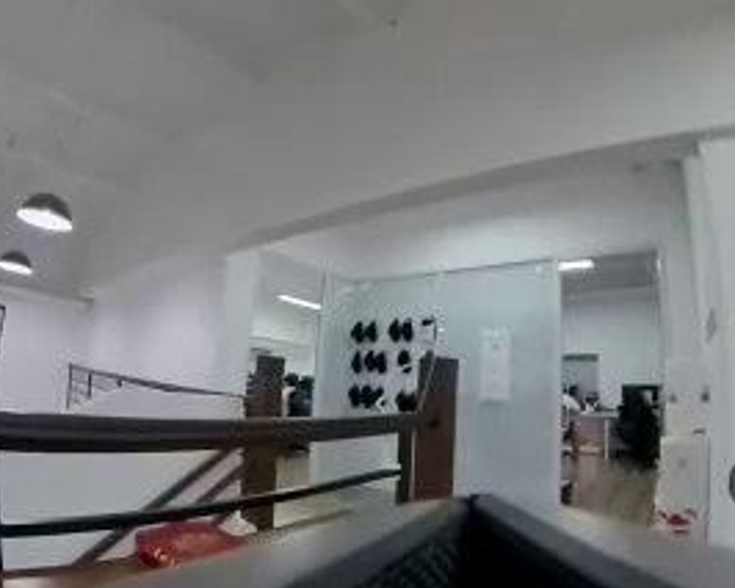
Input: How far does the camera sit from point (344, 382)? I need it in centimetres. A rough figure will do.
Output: Point (344, 382) sits about 489 centimetres away.
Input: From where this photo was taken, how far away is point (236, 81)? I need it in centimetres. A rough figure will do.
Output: Depth: 347 centimetres.
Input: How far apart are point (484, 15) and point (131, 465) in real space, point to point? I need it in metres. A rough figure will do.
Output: About 3.22 metres.
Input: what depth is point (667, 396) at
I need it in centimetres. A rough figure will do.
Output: It's roughly 200 centimetres from the lens.
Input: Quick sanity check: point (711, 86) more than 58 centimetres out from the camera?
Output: yes
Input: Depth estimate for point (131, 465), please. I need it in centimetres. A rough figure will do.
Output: I'd estimate 214 centimetres.
